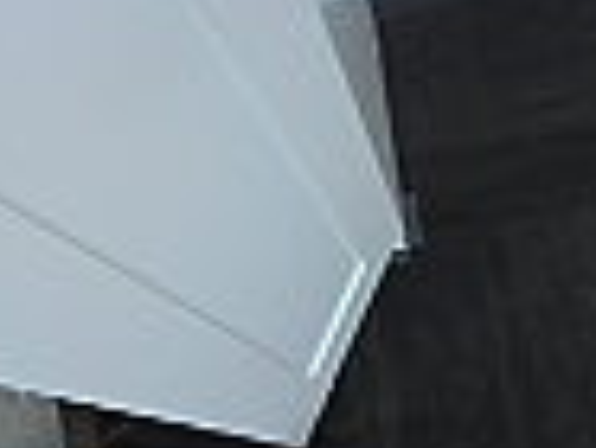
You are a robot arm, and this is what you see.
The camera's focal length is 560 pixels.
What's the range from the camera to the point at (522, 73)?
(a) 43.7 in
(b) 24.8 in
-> (a) 43.7 in
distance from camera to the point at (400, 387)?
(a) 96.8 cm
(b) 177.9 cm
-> (a) 96.8 cm
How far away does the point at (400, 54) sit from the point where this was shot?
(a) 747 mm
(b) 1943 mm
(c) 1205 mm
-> (c) 1205 mm
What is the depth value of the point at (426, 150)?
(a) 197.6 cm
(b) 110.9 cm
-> (b) 110.9 cm
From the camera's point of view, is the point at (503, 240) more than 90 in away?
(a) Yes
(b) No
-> (b) No
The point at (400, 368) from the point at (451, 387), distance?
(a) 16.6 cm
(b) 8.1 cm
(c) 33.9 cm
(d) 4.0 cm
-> (b) 8.1 cm
